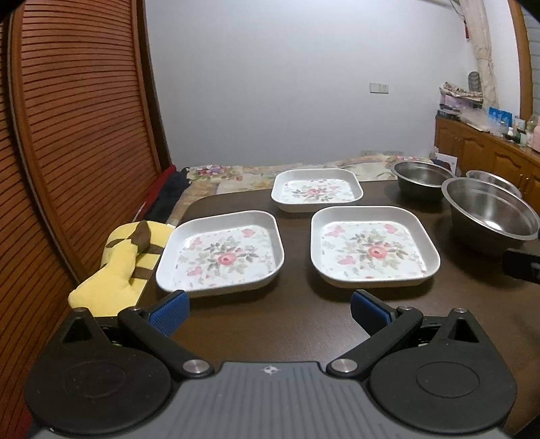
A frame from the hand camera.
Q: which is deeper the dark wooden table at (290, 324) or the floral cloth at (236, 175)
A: Looking at the dark wooden table at (290, 324) and the floral cloth at (236, 175), the one further back is the floral cloth.
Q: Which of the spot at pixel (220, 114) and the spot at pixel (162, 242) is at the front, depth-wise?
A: Comparing the spot at pixel (220, 114) and the spot at pixel (162, 242), the smaller distance from the camera belongs to the spot at pixel (162, 242).
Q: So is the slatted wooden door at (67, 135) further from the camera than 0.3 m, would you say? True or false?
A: true
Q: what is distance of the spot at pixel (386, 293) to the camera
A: The z-distance from the camera to the spot at pixel (386, 293) is 0.237 m.
